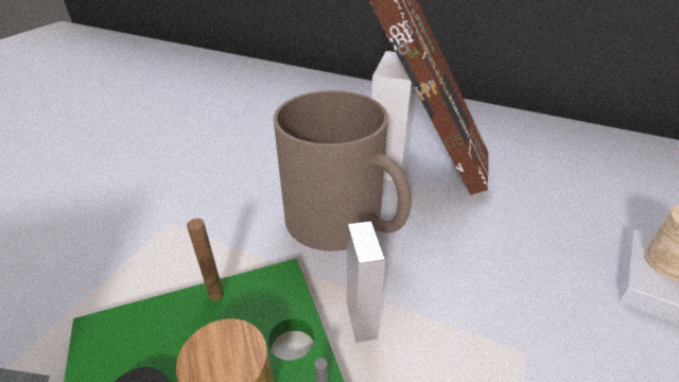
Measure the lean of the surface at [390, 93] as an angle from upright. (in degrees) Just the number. 0
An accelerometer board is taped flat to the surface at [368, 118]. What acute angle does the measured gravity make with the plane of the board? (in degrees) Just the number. 0
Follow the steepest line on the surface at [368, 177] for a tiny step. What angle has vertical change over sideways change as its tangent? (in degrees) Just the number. 90
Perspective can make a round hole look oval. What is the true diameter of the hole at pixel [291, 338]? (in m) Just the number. 0.03
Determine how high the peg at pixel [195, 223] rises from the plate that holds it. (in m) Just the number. 0.07
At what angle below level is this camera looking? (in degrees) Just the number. 39
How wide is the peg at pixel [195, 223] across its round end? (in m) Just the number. 0.01
